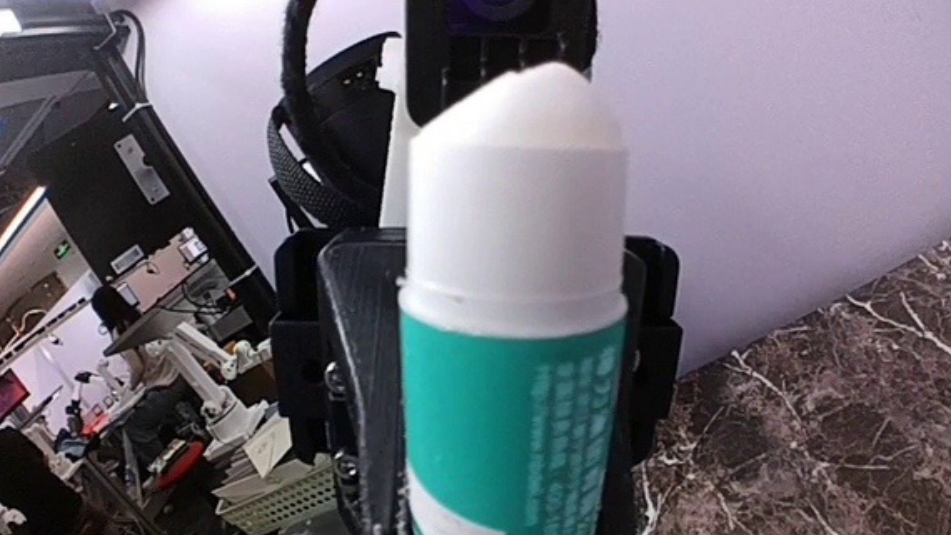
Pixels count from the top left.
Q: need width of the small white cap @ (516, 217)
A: Around 1.9 cm.
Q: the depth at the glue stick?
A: Around 4.9 cm.
